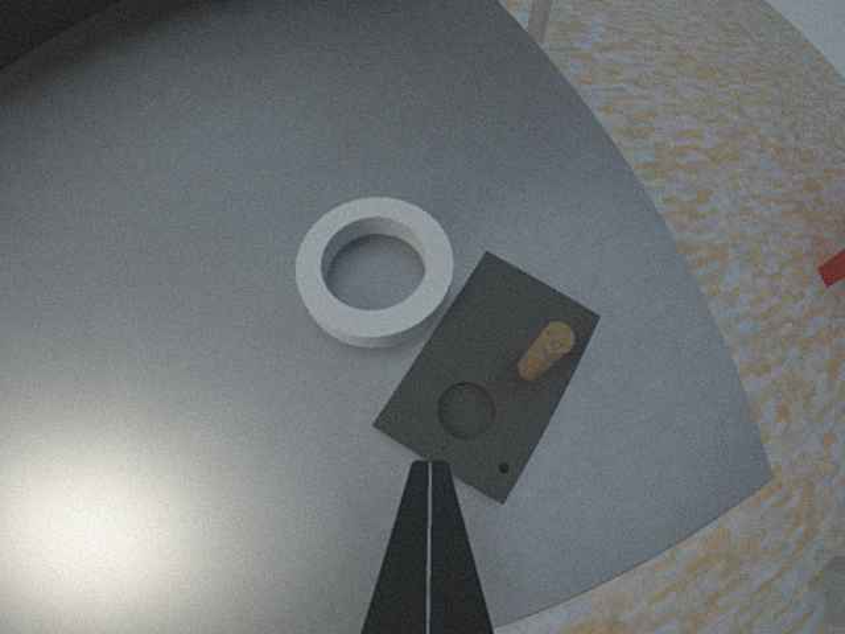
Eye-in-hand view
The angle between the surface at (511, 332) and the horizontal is 0 deg.
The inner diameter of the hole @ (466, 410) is 4 centimetres.
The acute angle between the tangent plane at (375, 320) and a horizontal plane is 0 deg.
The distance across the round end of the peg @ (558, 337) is 2 centimetres.
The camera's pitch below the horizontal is 69 deg.
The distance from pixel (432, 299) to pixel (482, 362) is 6 centimetres.
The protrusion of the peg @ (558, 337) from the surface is 6 centimetres.
